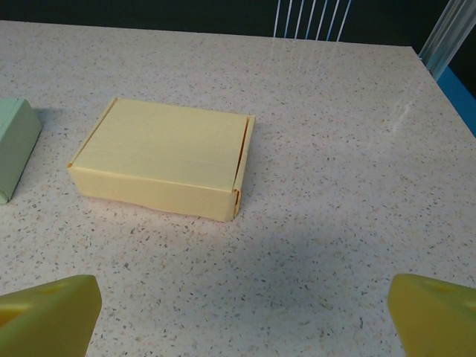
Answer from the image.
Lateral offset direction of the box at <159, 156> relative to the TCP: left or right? left
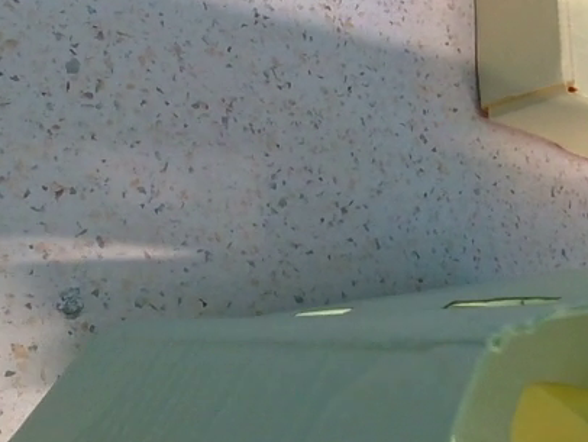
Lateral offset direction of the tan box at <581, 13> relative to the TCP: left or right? right
